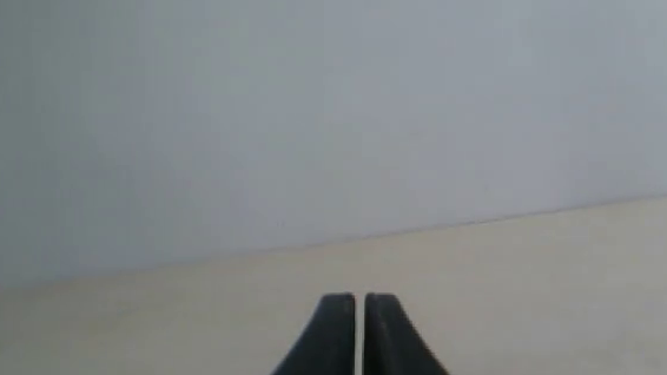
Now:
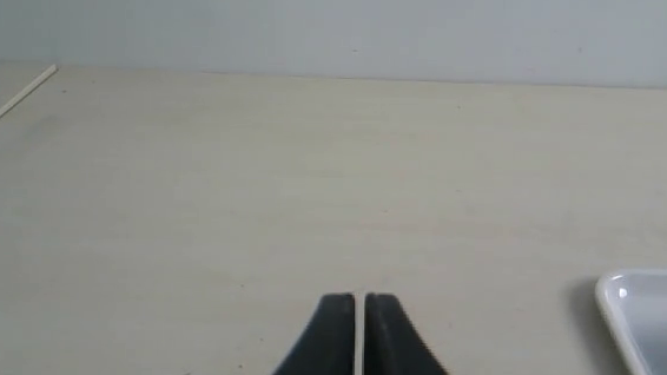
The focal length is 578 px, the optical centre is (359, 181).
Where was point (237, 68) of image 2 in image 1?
[172, 257]
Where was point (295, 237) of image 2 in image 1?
out of view
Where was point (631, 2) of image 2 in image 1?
[521, 141]
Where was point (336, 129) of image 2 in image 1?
[274, 302]
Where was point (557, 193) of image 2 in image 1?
[492, 331]
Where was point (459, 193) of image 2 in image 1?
hidden
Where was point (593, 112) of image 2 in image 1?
[513, 242]
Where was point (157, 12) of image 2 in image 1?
[86, 218]
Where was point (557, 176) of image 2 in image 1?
[490, 312]
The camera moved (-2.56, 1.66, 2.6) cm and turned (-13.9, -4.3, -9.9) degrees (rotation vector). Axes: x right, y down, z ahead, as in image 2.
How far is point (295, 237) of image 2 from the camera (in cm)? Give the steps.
Same point in image 1: out of view, so can't triangulate
Depth ≈ 42.5 cm
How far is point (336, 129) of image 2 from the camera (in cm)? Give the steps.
Same point in image 1: (274, 302)
Lens distortion: small
Corrected for the turn = (274, 302) rotated by (13.9, 4.3, 9.9) degrees = (312, 148)
Shift in x = 312 - 336 = -24 px
Pixels from centre = 312 - 359 = -47 px
Depth = (focal length * move right - pixels from centre * move ahead) / shift = (578 * (-2.56) - (-47) * 2.6) / (-24) = (-1479.68 - (-122.2)) / (-24) = -1357.48 / (-24) = 56.6 cm
